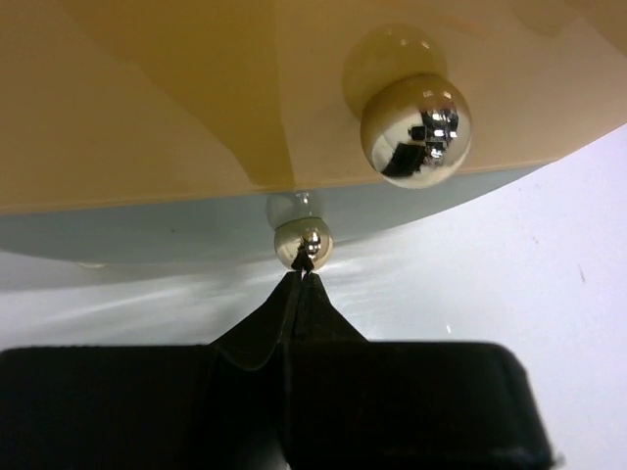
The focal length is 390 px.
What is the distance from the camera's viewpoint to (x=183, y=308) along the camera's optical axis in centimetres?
18.3

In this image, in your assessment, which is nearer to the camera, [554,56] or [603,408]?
[554,56]

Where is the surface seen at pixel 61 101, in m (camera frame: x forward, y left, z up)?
(0.069, 0.046, 0.024)

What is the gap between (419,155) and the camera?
0.256ft

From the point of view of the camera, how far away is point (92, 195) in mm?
96

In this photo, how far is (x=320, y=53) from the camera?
0.235 ft

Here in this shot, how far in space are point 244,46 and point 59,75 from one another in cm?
3.1

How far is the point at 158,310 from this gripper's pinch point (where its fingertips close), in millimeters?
76

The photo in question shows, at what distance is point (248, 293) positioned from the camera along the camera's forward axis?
0.196 meters

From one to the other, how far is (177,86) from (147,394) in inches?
2.32

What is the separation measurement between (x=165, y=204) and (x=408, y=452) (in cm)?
9.8

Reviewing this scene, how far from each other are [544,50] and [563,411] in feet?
0.757

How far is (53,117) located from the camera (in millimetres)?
71

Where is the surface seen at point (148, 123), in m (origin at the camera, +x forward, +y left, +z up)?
(0.078, 0.035, 0.023)

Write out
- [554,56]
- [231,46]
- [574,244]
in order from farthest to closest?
[574,244] → [554,56] → [231,46]

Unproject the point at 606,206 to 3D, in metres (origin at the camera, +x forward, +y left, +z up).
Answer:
(0.320, -0.244, 0.025)

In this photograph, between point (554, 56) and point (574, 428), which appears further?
point (574, 428)

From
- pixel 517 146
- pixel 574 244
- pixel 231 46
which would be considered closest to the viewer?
pixel 231 46

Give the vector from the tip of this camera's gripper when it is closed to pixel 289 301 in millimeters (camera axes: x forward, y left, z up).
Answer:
(-38, 1, -1)

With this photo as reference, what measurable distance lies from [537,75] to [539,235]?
0.718 feet

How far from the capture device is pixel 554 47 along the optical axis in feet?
0.286

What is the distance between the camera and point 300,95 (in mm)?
81

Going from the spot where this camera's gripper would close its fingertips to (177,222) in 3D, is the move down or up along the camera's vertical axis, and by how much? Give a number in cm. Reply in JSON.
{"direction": "up", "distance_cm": 2.3}

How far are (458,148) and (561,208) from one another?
0.276m

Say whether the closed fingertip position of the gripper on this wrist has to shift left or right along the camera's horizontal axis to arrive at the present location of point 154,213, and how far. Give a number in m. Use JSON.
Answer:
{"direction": "left", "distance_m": 0.041}

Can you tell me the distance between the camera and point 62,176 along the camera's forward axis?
87 mm

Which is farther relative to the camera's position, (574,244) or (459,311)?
(574,244)
